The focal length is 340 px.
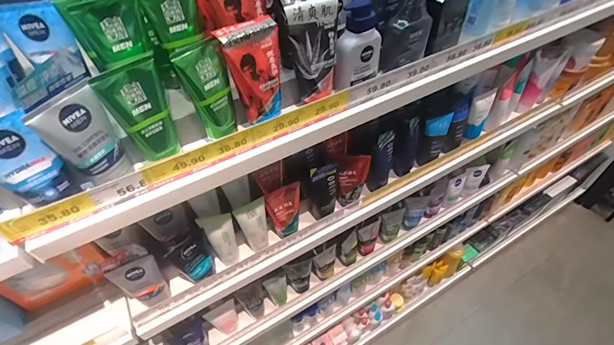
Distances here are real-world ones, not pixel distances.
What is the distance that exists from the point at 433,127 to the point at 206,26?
50.1 centimetres

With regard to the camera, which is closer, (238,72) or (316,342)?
(238,72)

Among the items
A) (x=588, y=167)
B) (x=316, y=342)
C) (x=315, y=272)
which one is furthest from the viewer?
(x=588, y=167)

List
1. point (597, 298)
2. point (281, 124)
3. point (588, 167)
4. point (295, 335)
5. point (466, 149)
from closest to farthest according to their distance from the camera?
point (281, 124) < point (466, 149) < point (295, 335) < point (597, 298) < point (588, 167)

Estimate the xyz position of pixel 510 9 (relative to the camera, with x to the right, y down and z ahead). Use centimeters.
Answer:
(35.5, -28.6, 59.4)

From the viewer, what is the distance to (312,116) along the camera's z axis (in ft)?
1.627

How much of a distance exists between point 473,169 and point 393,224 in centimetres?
30.3

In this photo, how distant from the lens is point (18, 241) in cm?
37.7

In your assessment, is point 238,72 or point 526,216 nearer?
point 238,72

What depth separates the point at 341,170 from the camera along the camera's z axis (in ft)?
2.286

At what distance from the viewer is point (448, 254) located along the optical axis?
4.714ft

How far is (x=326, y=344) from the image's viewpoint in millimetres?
1313

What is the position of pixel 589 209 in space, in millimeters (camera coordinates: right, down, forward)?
(1579, 208, 1897)

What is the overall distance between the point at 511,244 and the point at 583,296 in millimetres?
346

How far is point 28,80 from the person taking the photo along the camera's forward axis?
31.0cm

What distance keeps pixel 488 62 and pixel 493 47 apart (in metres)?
0.040

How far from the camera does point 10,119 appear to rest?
1.068ft

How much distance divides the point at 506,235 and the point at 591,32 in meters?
1.052

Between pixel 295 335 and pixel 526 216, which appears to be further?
pixel 526 216

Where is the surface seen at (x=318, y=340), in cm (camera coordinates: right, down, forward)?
(4.6, 64.4, 130.1)

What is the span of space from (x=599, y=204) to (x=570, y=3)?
175.0 cm

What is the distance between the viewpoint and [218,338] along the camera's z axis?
87.2 centimetres

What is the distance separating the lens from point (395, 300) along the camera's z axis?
4.822ft
